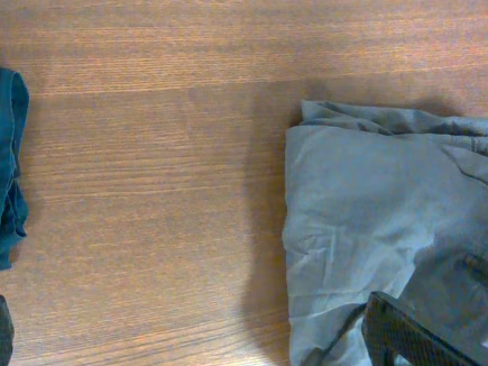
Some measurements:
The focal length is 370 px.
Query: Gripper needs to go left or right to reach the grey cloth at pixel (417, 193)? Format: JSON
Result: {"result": "right"}
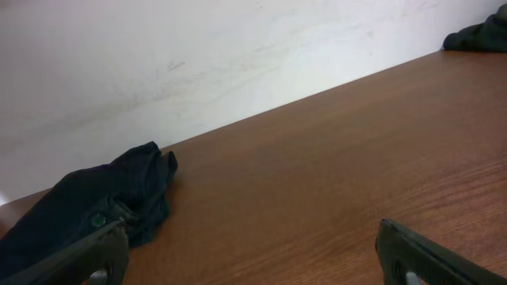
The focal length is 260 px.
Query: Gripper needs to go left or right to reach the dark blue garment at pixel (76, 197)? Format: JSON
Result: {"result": "left"}
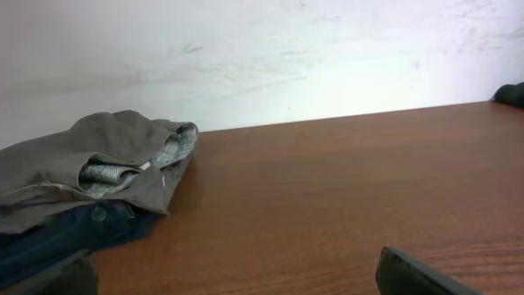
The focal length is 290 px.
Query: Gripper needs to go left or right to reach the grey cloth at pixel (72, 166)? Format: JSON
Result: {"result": "left"}
